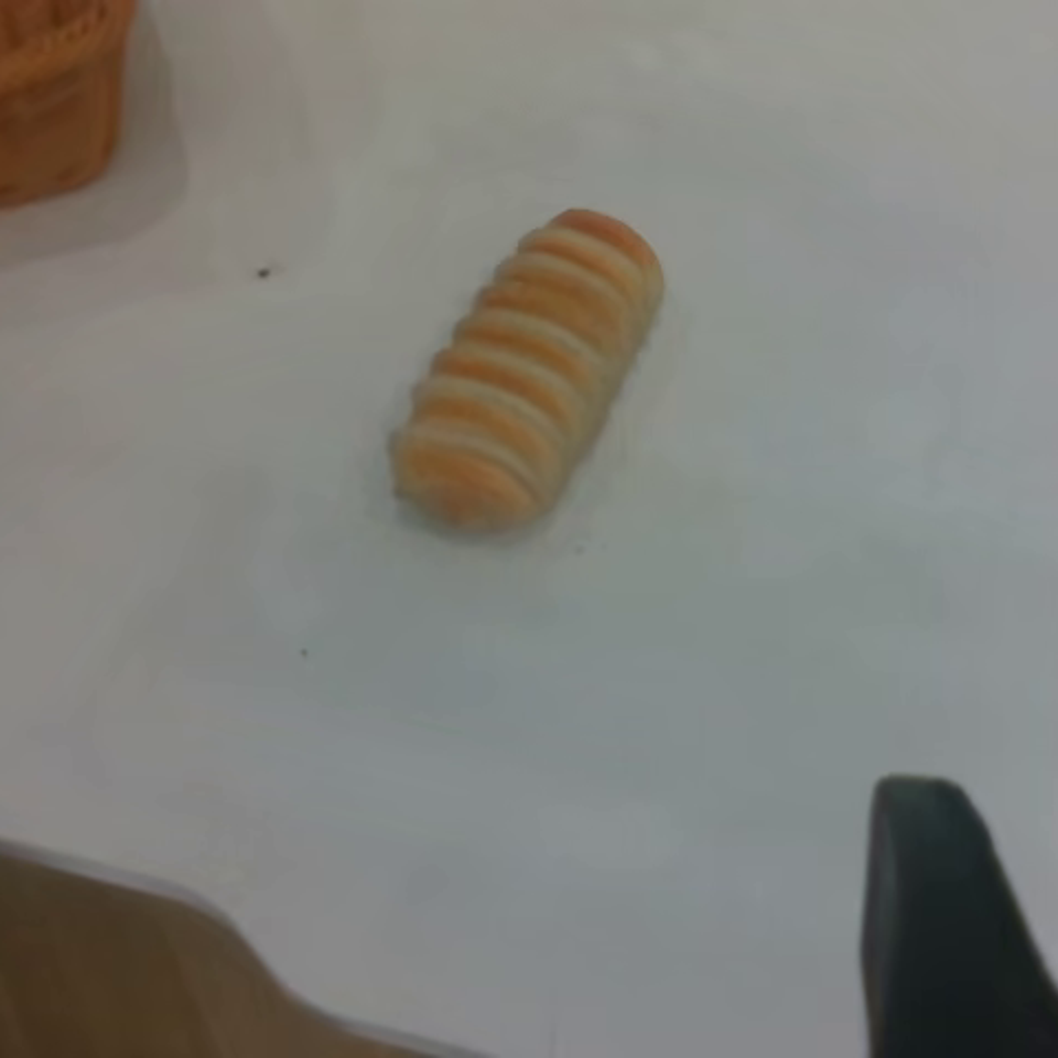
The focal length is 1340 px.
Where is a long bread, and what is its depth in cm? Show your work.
Position in the image: (523, 371)
Opposite edges: (458, 328), (605, 421)
Size in pixels = sqrt((605 - 458)^2 + (421 - 328)^2) = 174 px
Real size ≈ 6.4 cm
Depth = focal length * real size / size in pixels = 1340 * 6.4 / 174 = 49.3 cm
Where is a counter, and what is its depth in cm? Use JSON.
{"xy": [957, 441], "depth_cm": 52.9}
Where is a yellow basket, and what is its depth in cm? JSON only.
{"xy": [1, 100], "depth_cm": 48.6}
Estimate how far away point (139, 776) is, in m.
0.437
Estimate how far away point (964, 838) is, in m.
0.111
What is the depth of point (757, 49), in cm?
63.9
